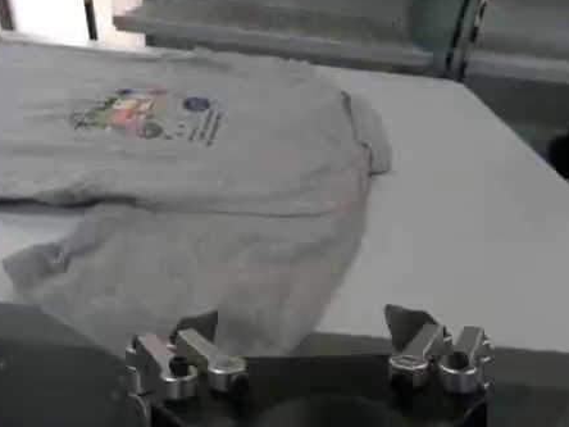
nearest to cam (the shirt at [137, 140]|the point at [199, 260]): The point at [199, 260]
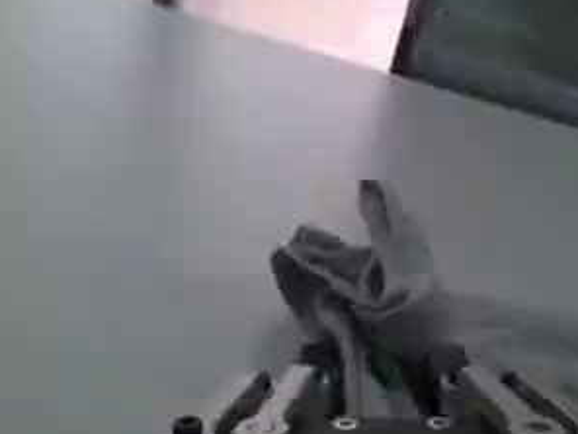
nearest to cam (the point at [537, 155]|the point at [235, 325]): The point at [235, 325]
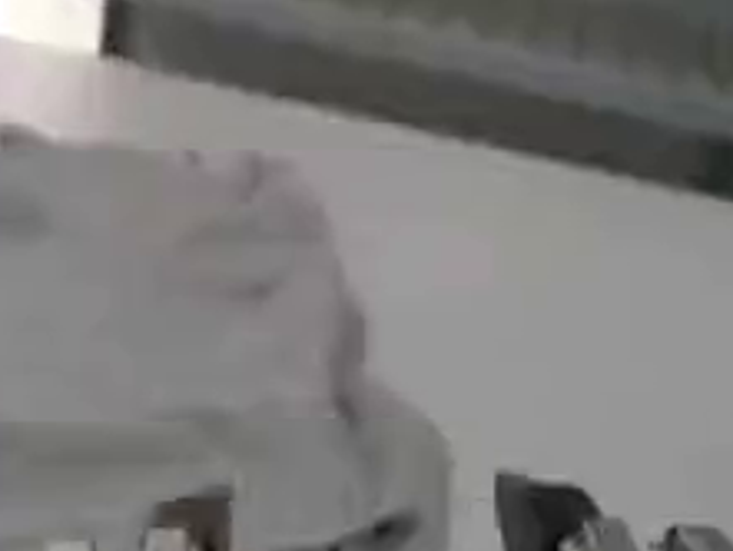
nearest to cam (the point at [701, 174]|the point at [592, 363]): The point at [592, 363]
